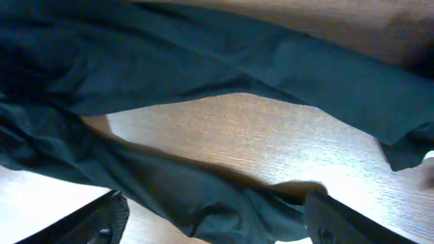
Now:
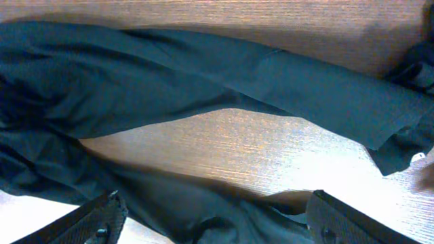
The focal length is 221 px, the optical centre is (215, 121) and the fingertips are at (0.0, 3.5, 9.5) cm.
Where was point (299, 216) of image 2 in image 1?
[303, 206]
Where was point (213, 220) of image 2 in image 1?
[215, 206]
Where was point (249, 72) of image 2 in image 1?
[266, 55]
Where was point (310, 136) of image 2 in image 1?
[322, 127]
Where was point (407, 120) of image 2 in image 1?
[429, 116]
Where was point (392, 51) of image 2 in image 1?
[420, 42]
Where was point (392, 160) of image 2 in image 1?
[404, 156]
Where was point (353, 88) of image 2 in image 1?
[377, 79]
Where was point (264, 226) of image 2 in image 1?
[268, 215]
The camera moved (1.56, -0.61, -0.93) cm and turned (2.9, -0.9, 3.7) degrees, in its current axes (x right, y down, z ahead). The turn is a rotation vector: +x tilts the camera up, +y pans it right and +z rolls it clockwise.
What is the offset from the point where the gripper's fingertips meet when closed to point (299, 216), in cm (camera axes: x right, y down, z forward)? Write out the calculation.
In image 1: (303, 206)
Lens distortion: small
With the camera's turn undone = (303, 206) rotated by (-2.9, 0.9, -3.7) degrees = (315, 214)
Disparity in x = 315 − 299 = 16 px
Pixels from centre = 315 − 215 = 100 px
Depth = (focal length × move right − pixels from centre × move ahead) ÷ disparity = (221 × 1.56 − 100 × (-0.93)) ÷ 16 = (344.76 − (-93)) ÷ 16 = 437.76 ÷ 16 = 27.4 cm
Right of the camera = (x − centre x) × depth ÷ focal length = (299 − 215) × 27.4 ÷ 221 = 10.4 cm
Down from the camera = (y − centre y) × depth ÷ focal length = (216 − 121) × 27.4 ÷ 221 = 11.8 cm
From the fingertips = (right, down, depth) − fingertips = (10.4, 11.8, 27.4) − (0.0, 3.5, 9.5) = (10.4, 8.3, 17.9) cm
Is that point where the fingertips would close? no
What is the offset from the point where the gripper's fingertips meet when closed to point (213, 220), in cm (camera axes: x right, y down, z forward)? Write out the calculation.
In image 1: (215, 206)
Lens distortion: small, but the point shifts too little to triangulate reliably
Estimated depth ≈ 29.6 cm
Right of the camera ≈ -0.2 cm
Down from the camera ≈ 13.4 cm
From the fingertips = (right, down, depth) − fingertips = (-0.2, 13.4, 29.6) − (0.0, 3.5, 9.5) = (-0.2, 9.9, 20.1) cm
Is that point where the fingertips would close? no
